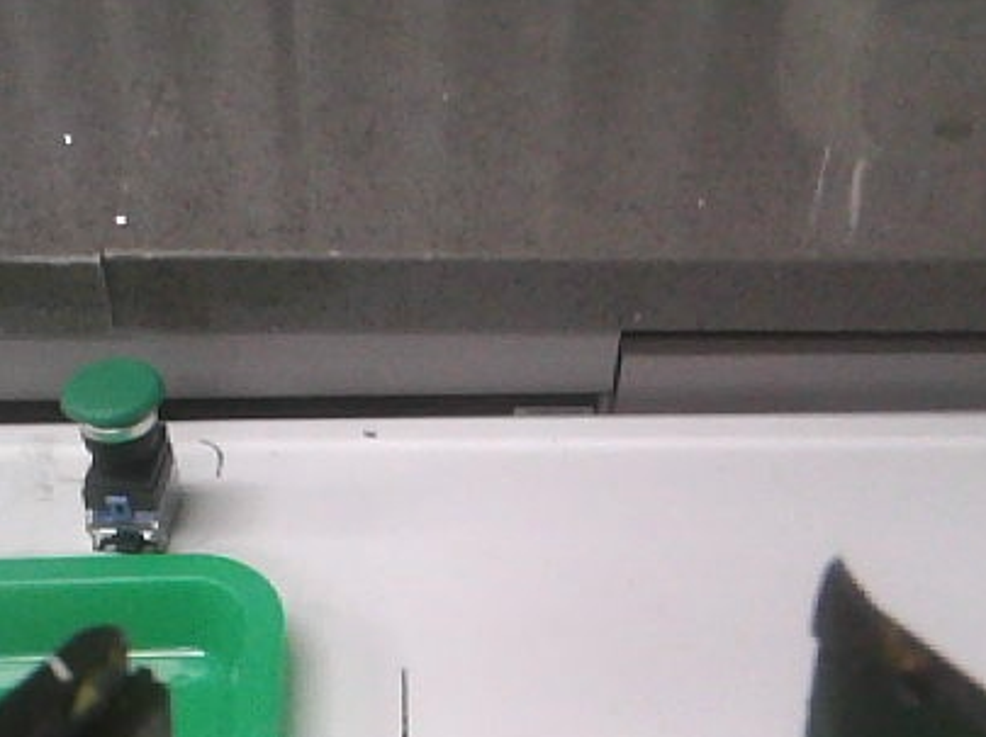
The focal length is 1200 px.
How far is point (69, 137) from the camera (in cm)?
58.8
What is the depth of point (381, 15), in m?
0.735
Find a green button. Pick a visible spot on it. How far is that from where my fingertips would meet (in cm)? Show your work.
Where the fingertips would meet: at (486, 704), depth ≈ 11.7 cm
Green button: at (113, 392), depth ≈ 46.1 cm
Ahead = object depth - fingertip depth = 46.1 - 11.7 = 34.4 cm
Right of the fingertips ≈ -13.4 cm
Down from the fingertips ≈ -2.5 cm
Total distance = √(ahead² + right² + down²) = √(34.4² + (-13.4)² + (-2.5)²) = 37.0 cm
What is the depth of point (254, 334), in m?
0.538
